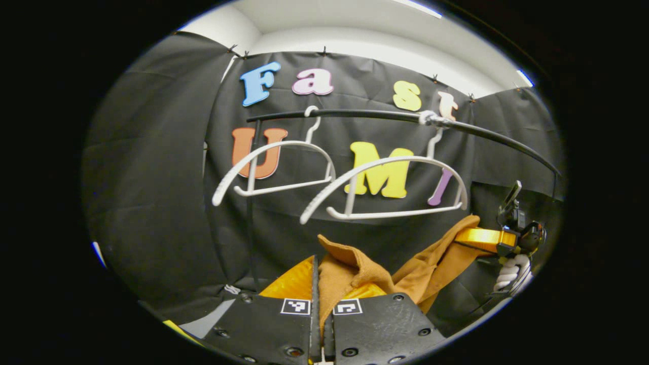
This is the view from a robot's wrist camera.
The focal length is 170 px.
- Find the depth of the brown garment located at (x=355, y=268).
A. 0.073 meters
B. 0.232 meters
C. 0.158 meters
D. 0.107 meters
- D
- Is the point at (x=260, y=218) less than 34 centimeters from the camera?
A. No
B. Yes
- A
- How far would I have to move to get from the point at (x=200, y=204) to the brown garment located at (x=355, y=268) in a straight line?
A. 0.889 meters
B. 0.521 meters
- A
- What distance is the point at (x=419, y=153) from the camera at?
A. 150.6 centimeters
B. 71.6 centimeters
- B
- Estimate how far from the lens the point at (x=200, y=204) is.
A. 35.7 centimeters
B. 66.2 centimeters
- B
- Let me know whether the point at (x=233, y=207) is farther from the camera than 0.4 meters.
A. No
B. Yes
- B
